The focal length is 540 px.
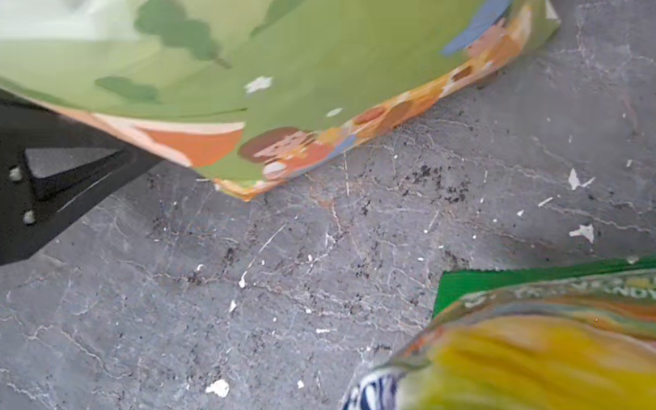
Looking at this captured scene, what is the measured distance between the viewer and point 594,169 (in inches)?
9.69

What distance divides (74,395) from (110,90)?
248mm

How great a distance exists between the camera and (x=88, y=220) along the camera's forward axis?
1.167ft

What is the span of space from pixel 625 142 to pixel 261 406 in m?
0.217

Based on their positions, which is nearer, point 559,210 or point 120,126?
point 120,126

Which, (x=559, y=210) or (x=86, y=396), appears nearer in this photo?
(x=559, y=210)

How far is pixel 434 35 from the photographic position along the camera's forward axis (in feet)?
0.576

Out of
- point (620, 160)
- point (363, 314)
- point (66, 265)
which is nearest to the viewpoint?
point (620, 160)

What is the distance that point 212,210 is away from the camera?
32.4 cm

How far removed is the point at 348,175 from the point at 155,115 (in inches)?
6.15

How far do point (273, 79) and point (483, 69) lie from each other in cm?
12.7

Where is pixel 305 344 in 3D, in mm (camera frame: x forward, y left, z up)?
(285, 9, -65)

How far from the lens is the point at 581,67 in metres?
0.258

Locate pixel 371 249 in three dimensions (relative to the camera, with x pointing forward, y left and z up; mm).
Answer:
(282, -24, -21)

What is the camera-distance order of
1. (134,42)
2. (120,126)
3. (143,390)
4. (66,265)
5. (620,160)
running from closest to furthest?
(134,42) → (120,126) → (620,160) → (143,390) → (66,265)

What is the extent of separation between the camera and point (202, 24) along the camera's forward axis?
120 mm

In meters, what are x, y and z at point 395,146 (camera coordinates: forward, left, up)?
(0.289, -0.037, 0.030)

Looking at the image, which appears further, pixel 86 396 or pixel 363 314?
pixel 86 396

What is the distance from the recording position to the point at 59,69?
0.121 m

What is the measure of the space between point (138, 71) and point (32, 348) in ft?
0.903

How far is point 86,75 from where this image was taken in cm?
12.5

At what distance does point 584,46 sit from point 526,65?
0.031m

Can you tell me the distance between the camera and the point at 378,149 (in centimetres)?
29.2
